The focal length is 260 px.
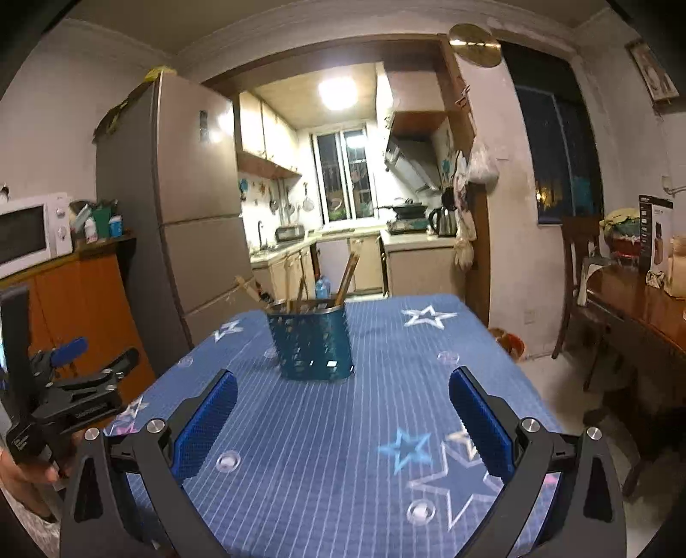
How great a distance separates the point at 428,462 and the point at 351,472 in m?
0.092

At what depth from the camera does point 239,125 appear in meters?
1.669

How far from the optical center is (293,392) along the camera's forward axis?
44.3 centimetres

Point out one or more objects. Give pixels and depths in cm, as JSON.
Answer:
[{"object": "blue holder", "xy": [311, 344], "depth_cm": 44.3}, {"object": "table", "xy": [386, 429], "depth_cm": 32.6}]

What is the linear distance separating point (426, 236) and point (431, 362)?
151.0 cm

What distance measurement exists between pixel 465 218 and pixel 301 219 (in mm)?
2551

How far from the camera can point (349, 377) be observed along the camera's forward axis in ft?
1.544

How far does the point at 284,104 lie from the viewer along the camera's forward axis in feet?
7.340

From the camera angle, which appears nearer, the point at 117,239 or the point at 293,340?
the point at 293,340

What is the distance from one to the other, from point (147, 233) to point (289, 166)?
2340 mm

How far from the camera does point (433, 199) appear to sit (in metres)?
2.342

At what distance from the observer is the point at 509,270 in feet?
4.265

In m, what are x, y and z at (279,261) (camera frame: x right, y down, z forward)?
(-0.474, -0.235, 1.967)

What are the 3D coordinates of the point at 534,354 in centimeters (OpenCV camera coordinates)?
(132.7, 42.5, 142.7)

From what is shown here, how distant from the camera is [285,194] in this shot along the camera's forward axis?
3404 mm

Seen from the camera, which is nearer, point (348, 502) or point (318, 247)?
point (348, 502)

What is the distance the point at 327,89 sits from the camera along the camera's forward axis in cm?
204.7

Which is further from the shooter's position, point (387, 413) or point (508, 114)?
point (508, 114)
